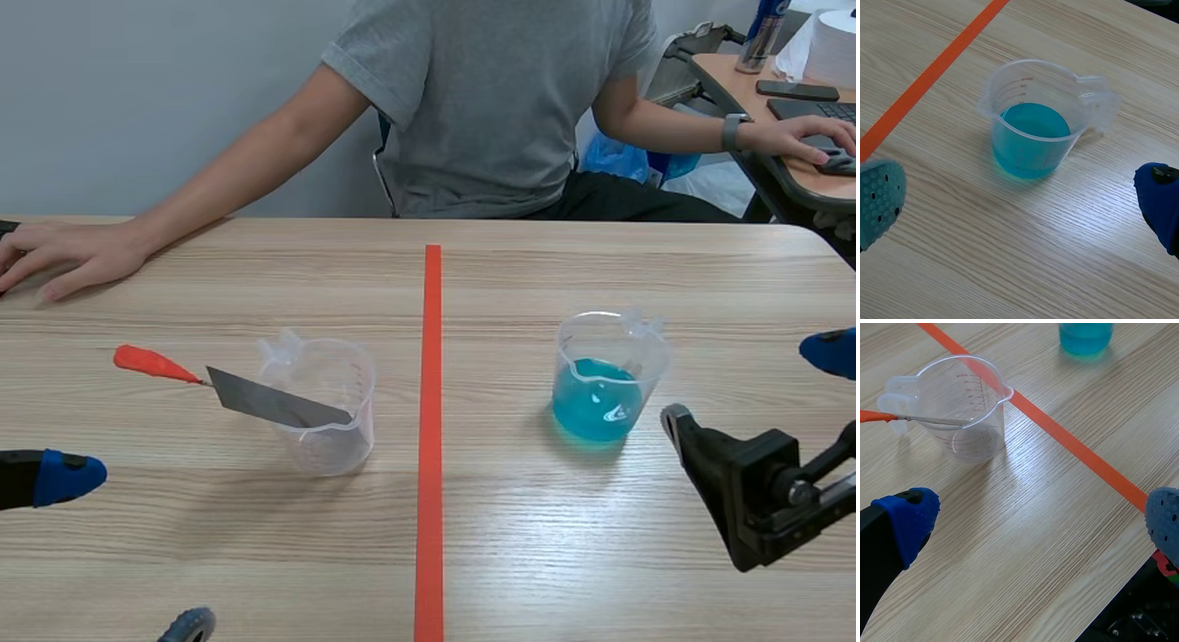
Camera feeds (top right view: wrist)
How far should the jaws open to grab the blue-liquid cup at 1036,120 (meters)? Answer: 0.106 meters
